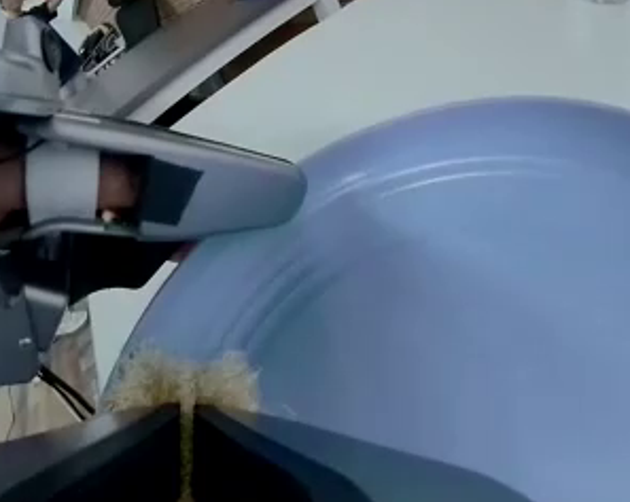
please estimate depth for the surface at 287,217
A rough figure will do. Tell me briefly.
Close to 137 mm.
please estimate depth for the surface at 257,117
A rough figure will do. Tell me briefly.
Close to 258 mm.
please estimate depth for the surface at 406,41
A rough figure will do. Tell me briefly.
Close to 260 mm.
